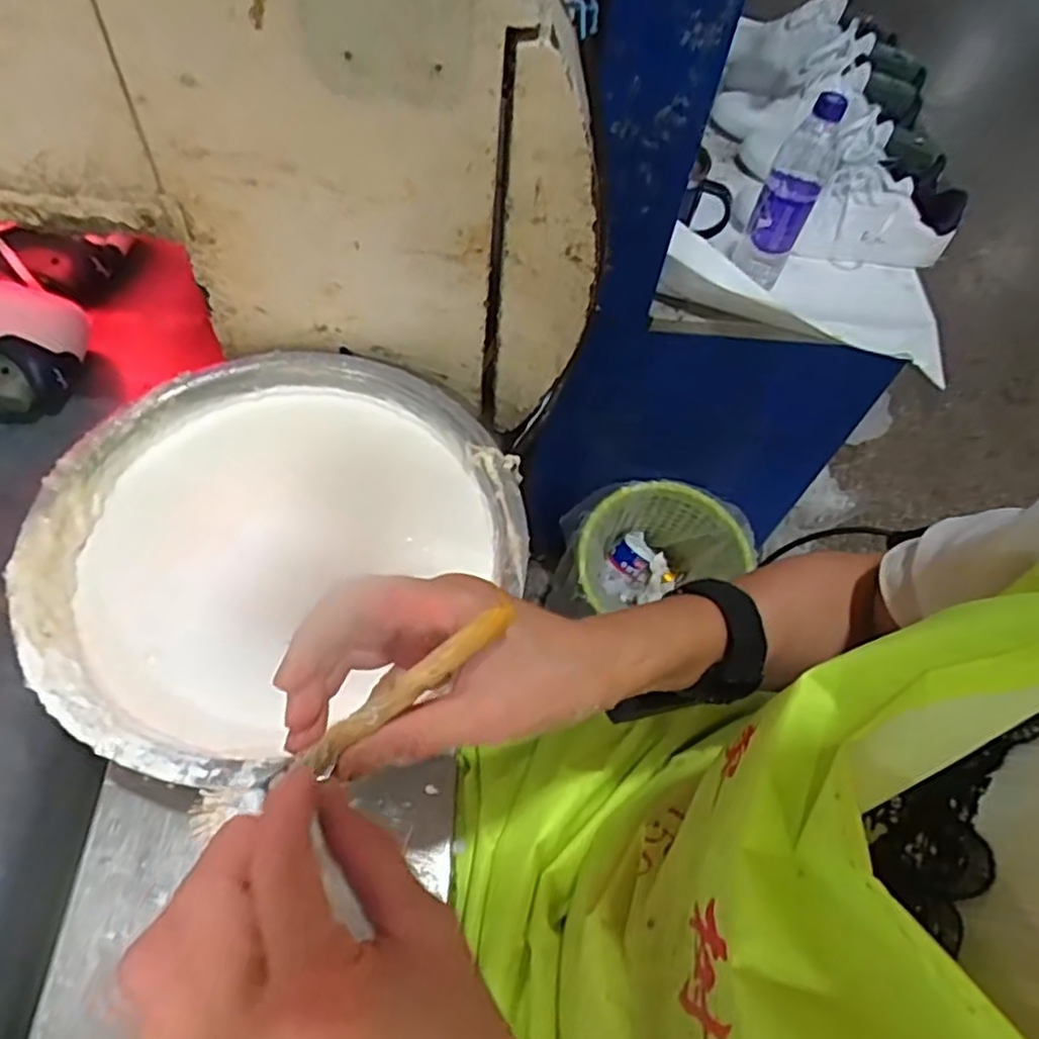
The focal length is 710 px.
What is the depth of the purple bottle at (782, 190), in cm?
82.0
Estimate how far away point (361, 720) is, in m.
0.26
